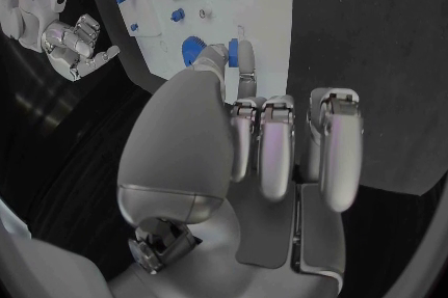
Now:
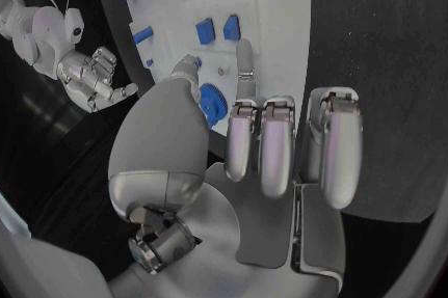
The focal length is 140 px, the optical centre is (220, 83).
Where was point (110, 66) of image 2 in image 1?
[93, 32]
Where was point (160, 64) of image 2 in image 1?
[144, 25]
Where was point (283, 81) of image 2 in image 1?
[268, 14]
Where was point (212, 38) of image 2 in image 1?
out of view
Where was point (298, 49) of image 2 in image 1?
out of view
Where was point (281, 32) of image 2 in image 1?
out of view
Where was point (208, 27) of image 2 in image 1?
out of view
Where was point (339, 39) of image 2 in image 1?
out of view
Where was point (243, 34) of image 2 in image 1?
out of view
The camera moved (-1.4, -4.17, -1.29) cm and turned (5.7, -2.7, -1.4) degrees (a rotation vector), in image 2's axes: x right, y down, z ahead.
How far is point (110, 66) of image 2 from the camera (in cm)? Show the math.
In image 1: (93, 32)
Lens distortion: too large to triangulate
Depth by eye ≈ 23.2 cm
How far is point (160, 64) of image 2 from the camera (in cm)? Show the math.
In image 1: (144, 25)
Lens distortion: too large to triangulate
Depth by eye ≈ 28.6 cm
